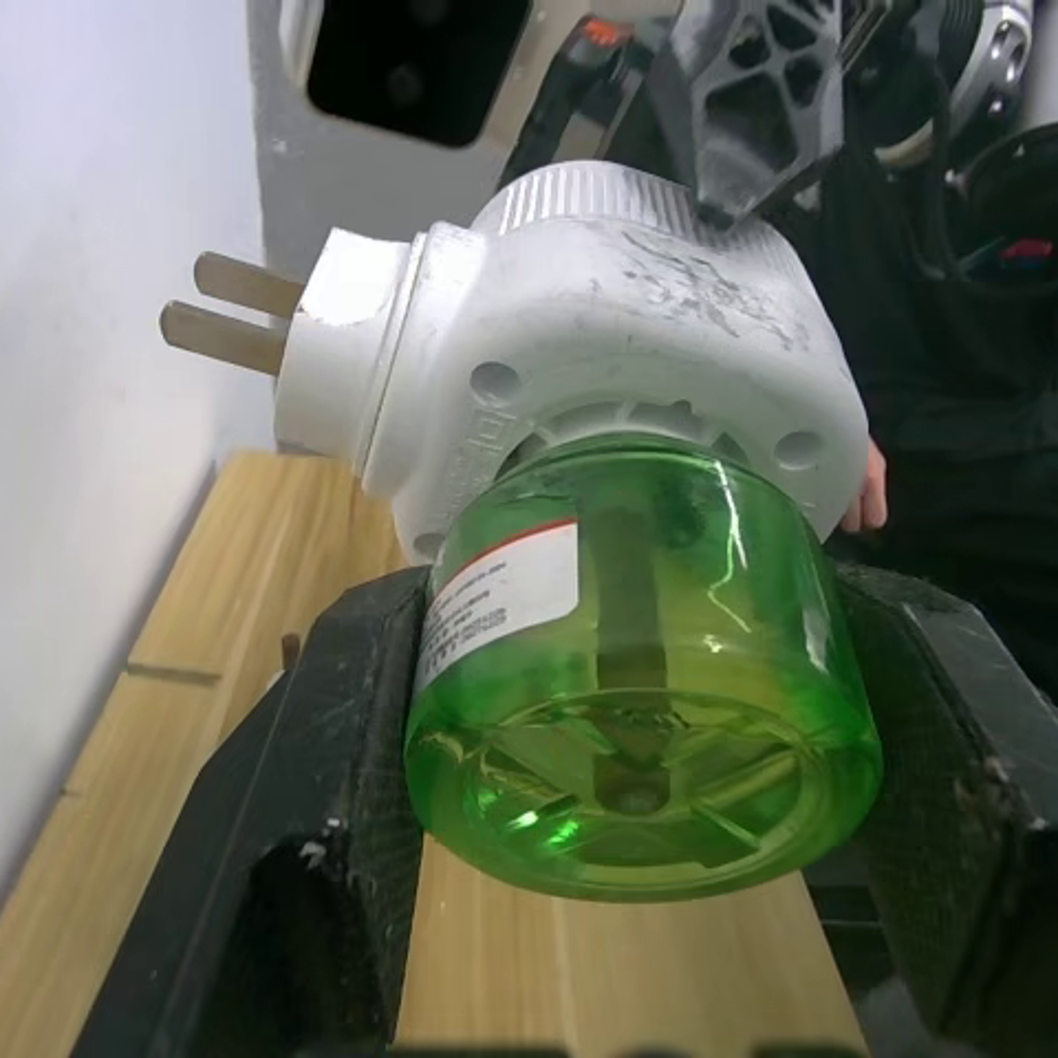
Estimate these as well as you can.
Question: Measured side to side, is the green translucent liquid bottle larger than 5 cm?
[a] Yes
[b] No
Answer: b

Question: Please tell me the depth of the green translucent liquid bottle as seen from the camera.
[a] 3.4 cm
[b] 9.9 cm
[c] 4.9 cm
[d] 6.9 cm
Answer: d

